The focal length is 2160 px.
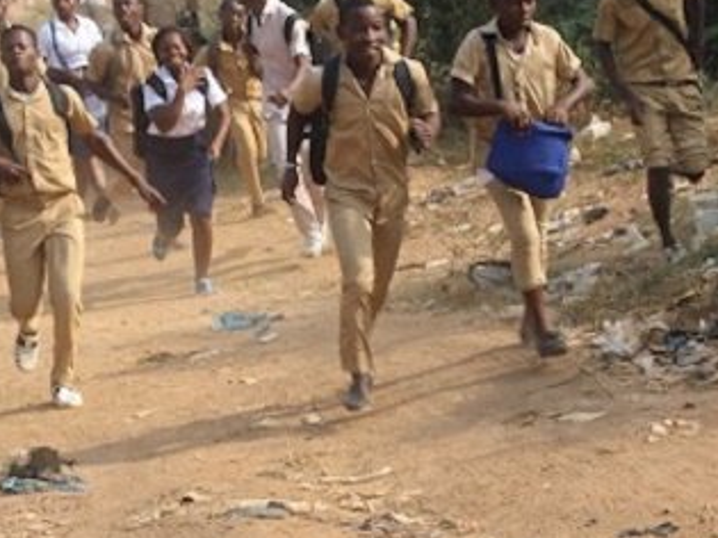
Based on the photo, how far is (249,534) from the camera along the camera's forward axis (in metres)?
7.68

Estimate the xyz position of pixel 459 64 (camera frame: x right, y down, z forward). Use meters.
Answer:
(0.43, -0.89, 9.40)

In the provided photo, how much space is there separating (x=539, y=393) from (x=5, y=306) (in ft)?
16.4

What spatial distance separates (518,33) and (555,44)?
197 mm

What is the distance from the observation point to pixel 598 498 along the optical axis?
776cm

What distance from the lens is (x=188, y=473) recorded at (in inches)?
352

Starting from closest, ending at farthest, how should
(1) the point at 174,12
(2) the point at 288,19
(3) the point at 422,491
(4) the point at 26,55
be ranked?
(3) the point at 422,491, (4) the point at 26,55, (2) the point at 288,19, (1) the point at 174,12

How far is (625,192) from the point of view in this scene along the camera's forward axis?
13226 mm

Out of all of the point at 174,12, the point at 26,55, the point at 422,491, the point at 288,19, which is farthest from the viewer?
the point at 174,12

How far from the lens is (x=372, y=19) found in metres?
8.95

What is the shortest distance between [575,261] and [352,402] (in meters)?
2.63

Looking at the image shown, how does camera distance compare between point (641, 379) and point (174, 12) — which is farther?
point (174, 12)

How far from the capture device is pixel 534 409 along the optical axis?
9.11 metres

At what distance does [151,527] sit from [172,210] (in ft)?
15.5

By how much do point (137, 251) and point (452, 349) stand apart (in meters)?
4.84

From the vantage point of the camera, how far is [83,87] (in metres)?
14.3

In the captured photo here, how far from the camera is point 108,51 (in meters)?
13.8

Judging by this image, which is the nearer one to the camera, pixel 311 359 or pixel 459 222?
pixel 311 359

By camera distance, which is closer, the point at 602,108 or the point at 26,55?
the point at 26,55

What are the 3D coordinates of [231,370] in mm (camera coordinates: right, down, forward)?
(-632, 502, 10691)

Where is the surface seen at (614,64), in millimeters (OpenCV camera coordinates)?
(1254, -1002, 10655)

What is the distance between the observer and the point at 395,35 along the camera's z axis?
13.1m

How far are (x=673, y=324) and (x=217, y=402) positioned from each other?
2139mm
